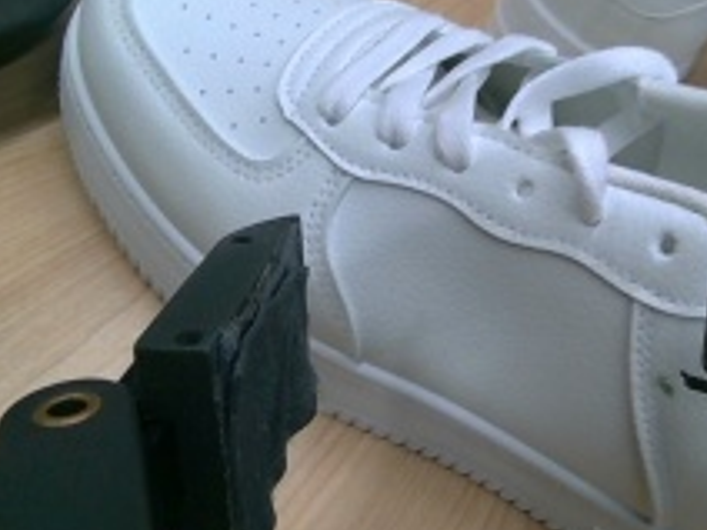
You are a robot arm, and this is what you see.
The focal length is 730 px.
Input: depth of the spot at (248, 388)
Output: Approximately 7.7 cm.
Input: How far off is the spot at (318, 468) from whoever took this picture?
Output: Approximately 19.5 cm.
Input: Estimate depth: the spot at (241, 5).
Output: Approximately 19.5 cm.
